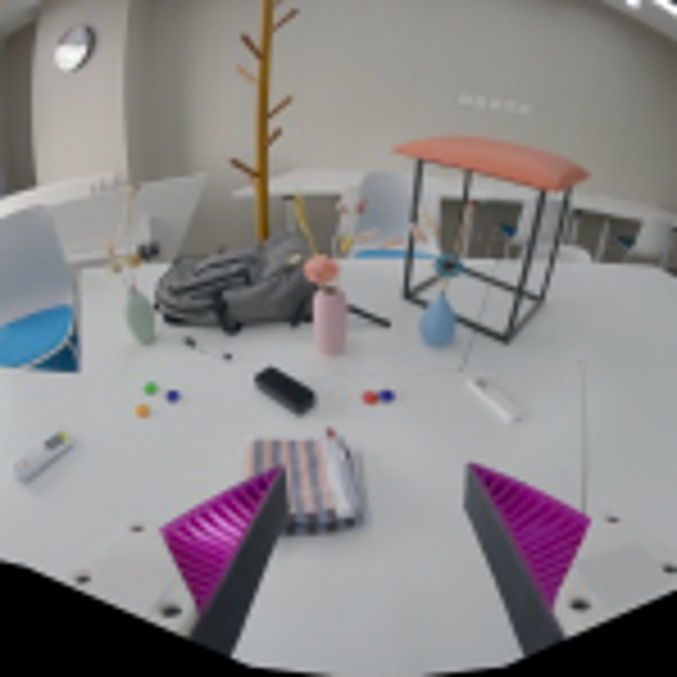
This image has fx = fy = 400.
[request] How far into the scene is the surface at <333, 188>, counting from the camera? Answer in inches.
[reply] 91.3 inches
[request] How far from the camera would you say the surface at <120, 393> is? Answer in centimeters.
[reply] 78.0 centimeters
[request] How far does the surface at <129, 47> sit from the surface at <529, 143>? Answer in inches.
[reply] 124.1 inches
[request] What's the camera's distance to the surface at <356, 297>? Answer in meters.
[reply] 1.163 meters
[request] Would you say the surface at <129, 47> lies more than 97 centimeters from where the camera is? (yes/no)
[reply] yes
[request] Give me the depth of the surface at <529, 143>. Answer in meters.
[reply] 2.673 meters
